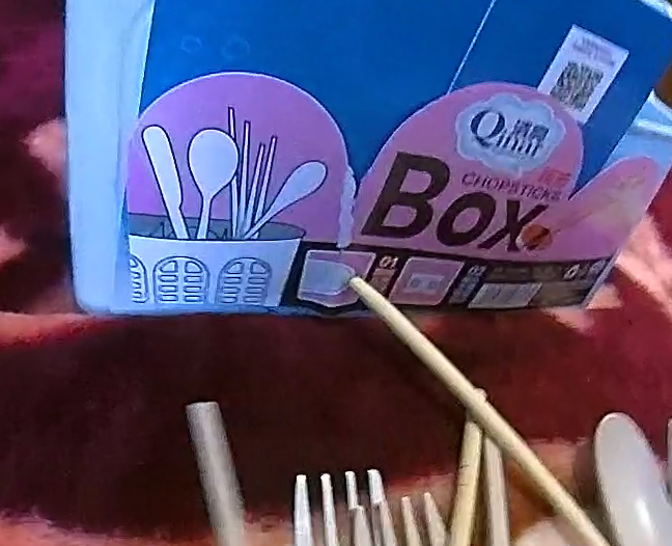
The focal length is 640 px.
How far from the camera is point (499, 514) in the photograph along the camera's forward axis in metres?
0.137

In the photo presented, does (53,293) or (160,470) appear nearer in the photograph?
(160,470)

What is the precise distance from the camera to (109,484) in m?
0.125

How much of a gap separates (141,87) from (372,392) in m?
0.093

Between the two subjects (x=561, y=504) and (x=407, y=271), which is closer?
(x=561, y=504)

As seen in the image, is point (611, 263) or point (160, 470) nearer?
point (160, 470)

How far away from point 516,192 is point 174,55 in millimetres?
93

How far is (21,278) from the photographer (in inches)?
7.20

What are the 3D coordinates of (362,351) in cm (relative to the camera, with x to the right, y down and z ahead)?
(0.7, 2.1, 17.3)

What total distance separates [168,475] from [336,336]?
63 millimetres

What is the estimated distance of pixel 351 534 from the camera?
0.425ft

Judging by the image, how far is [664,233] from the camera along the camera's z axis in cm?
30.4

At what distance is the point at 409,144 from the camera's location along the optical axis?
0.149 m

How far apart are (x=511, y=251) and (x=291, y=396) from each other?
7.9 centimetres

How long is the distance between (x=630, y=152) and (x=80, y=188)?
5.95 inches

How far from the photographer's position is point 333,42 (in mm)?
128

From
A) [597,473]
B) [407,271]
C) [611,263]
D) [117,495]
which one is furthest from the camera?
[611,263]

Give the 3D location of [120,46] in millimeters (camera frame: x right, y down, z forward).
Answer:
(-42, -50, 124)

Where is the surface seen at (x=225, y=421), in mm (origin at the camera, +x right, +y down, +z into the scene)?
(-26, 34, 144)

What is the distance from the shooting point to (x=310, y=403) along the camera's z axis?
6.11 inches

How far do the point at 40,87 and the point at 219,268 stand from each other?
0.147 meters

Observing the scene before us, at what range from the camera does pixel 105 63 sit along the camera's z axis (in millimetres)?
128

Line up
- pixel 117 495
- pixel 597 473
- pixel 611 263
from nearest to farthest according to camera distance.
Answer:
pixel 117 495 → pixel 597 473 → pixel 611 263
